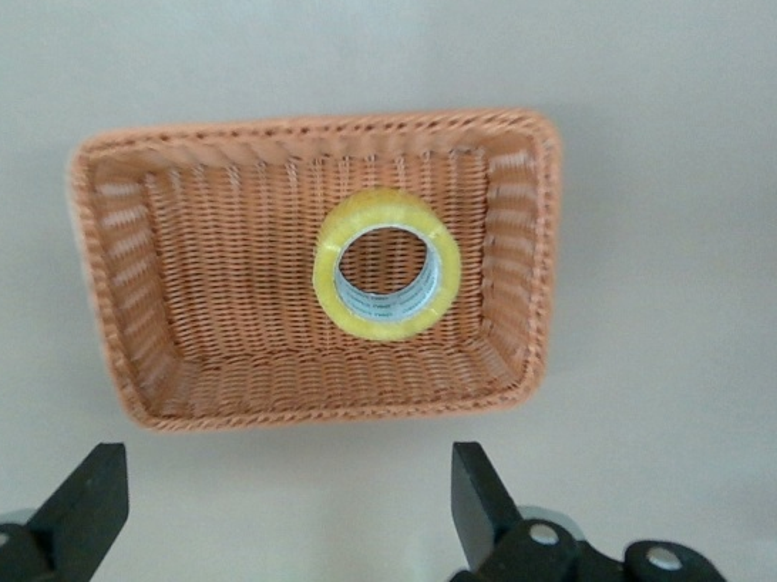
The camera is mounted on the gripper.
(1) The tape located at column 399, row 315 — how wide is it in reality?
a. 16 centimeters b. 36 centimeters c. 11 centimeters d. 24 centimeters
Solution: c.
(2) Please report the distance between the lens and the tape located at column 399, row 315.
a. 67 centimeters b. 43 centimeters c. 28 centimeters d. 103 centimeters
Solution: b.
